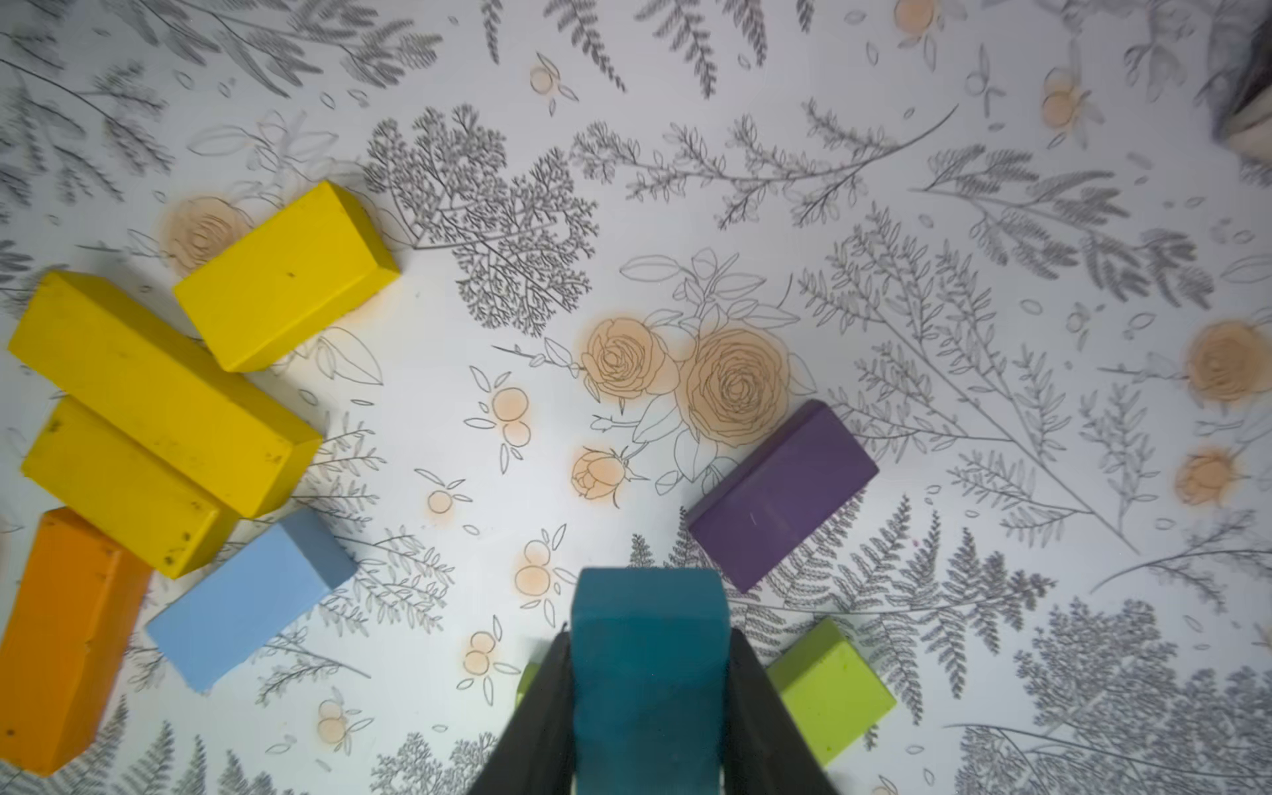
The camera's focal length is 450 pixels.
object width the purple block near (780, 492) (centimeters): 3.1
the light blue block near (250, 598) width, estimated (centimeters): 2.8
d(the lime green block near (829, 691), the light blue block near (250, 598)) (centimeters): 19.7
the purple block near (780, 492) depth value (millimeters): 147
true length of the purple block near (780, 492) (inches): 2.4
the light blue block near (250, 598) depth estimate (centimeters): 14.9
